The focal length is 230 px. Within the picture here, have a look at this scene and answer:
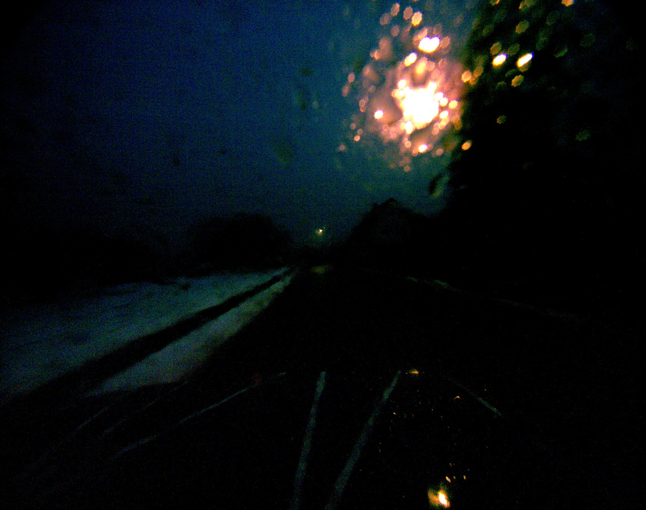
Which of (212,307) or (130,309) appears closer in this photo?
(212,307)

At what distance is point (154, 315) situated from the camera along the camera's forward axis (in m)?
6.42

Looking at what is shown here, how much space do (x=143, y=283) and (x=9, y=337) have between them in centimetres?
2483

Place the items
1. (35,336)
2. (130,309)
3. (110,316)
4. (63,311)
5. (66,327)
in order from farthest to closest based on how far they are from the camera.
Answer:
(63,311)
(130,309)
(110,316)
(66,327)
(35,336)

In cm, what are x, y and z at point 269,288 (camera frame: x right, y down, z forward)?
(-273, 156, 1138)

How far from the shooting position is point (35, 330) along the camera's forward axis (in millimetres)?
6649

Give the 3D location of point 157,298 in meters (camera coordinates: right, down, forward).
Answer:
(-7.92, 1.93, 10.76)

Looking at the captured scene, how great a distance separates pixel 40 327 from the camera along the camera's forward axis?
6970 millimetres

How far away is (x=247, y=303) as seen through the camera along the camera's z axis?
25.3 feet

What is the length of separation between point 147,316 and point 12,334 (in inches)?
149

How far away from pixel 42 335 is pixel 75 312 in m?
4.70

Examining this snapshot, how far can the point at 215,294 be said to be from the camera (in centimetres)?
923

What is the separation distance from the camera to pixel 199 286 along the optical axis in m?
15.3

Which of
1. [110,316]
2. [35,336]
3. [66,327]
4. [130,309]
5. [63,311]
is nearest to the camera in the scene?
[35,336]

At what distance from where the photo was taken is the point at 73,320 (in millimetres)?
7442

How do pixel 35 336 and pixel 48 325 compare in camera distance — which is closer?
pixel 35 336

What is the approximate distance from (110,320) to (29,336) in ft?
5.12

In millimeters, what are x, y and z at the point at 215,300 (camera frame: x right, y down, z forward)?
(-3722, 1483, 7785)

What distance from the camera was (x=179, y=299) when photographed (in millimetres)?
9000

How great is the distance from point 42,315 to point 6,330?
3387mm

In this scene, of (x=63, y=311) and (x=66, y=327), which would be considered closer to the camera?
(x=66, y=327)

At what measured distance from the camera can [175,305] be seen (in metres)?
7.55

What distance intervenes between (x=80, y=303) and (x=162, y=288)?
480cm
